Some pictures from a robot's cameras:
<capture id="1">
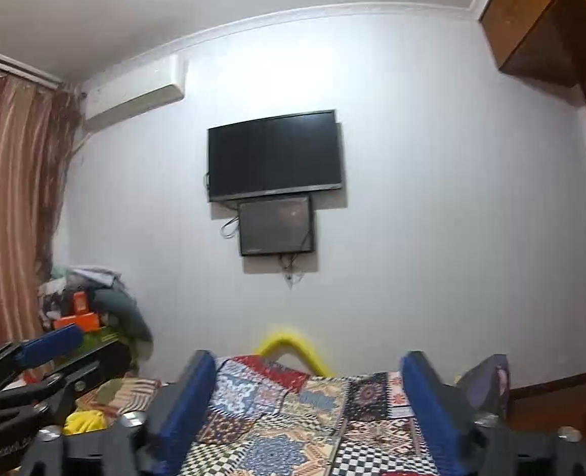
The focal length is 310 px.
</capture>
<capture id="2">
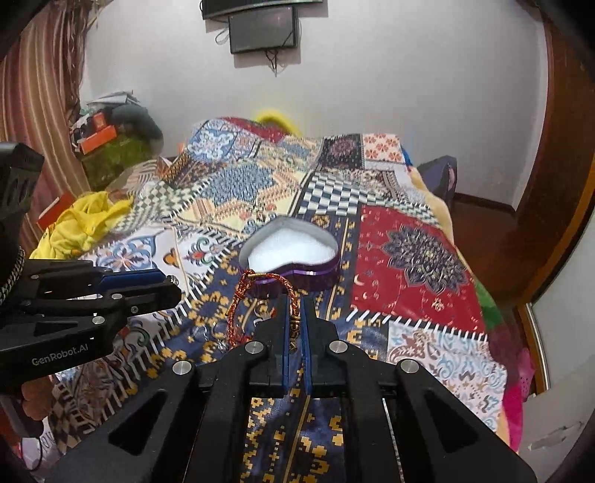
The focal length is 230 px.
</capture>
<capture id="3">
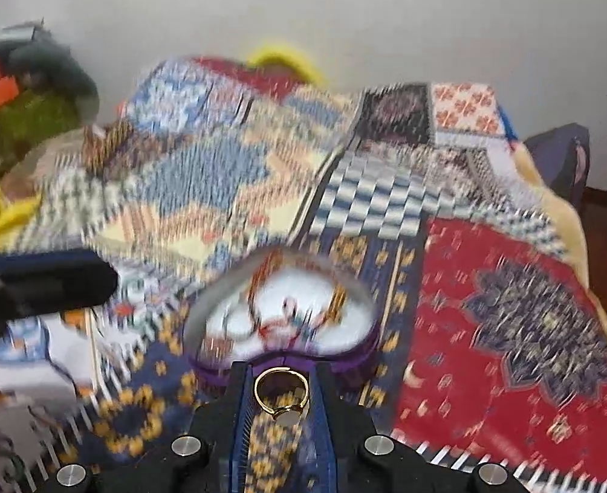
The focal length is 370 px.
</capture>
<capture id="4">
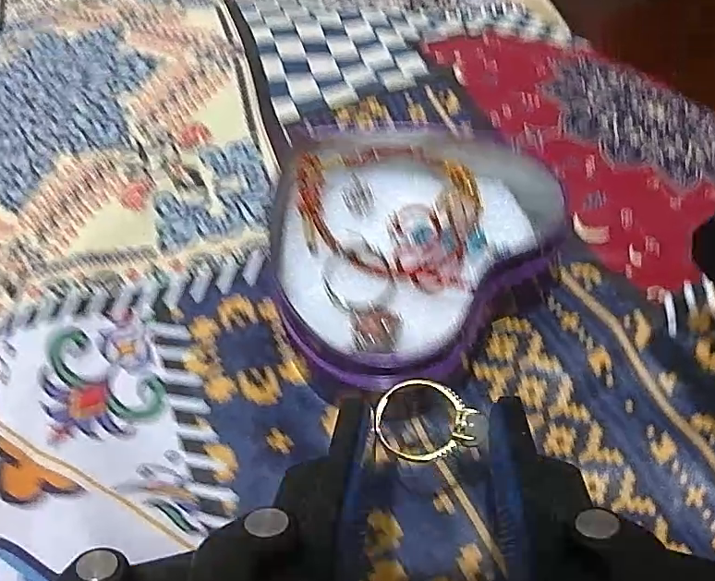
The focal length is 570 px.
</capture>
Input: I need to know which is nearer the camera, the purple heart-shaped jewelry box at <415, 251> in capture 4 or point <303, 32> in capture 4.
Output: The purple heart-shaped jewelry box at <415, 251> in capture 4.
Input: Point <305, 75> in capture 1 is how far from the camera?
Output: 5.5 feet.
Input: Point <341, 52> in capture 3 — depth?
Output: 4.1 feet.
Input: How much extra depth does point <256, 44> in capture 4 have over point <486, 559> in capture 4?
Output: 0.5 feet.
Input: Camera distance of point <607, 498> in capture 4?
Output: 0.5 feet.
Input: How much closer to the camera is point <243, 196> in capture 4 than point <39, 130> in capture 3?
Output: 3.5 feet.
